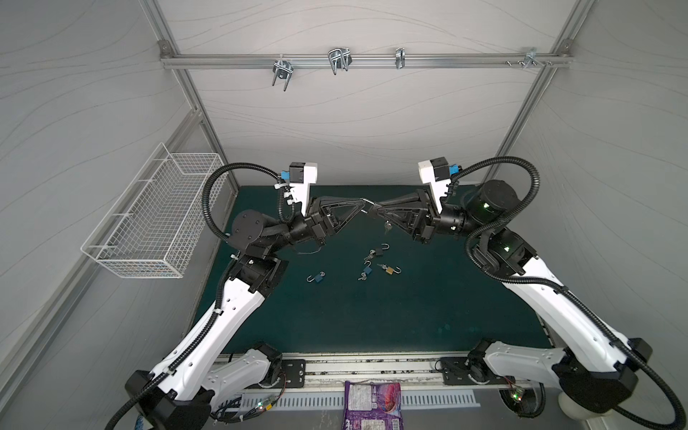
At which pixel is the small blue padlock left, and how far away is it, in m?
(310, 278), 0.939 m
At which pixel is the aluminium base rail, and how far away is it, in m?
(322, 370), 0.765 m
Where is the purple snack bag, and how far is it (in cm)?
(364, 404), 68.8 cm
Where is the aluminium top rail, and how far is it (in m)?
(167, 60), 0.782 m
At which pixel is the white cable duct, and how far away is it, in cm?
(288, 402), 71.3 cm
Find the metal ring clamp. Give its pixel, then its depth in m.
(399, 58), 0.794 m
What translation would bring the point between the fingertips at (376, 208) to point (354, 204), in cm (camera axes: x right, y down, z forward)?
-4.2, -0.7, -1.4
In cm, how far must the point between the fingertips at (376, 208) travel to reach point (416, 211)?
7.5
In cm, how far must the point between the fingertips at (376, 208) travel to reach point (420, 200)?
8.2
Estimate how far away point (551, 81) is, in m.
0.878
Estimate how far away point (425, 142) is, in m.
1.091
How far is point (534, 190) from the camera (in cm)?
35.5
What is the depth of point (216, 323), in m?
0.423
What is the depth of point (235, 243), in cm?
42.0
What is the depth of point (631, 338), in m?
0.408
